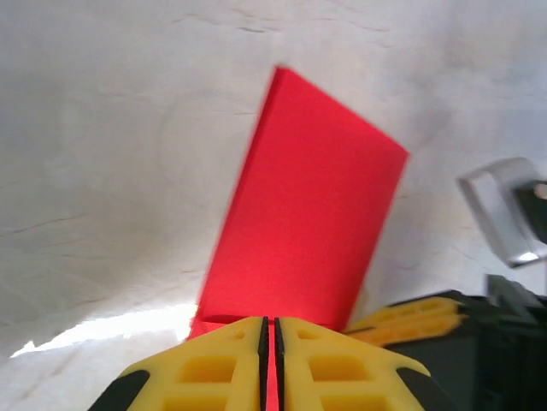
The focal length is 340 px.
Find the depth of the point at [352, 281]. No need to be exact.
In this image, the depth of the point at [352, 281] is roughly 0.18 m.

Find the depth of the point at [181, 154]. No need to be exact.
In this image, the depth of the point at [181, 154] is roughly 0.11 m.

Find the depth of the point at [158, 145]. No need to be exact.
In this image, the depth of the point at [158, 145] is roughly 0.10 m.

Find the depth of the point at [28, 151]. No need to be exact.
In this image, the depth of the point at [28, 151] is roughly 0.08 m.

Find the depth of the point at [323, 203]. No need to be exact.
In this image, the depth of the point at [323, 203] is roughly 0.15 m.

Find the depth of the point at [364, 372]. No need to be exact.
In this image, the depth of the point at [364, 372] is roughly 0.07 m.

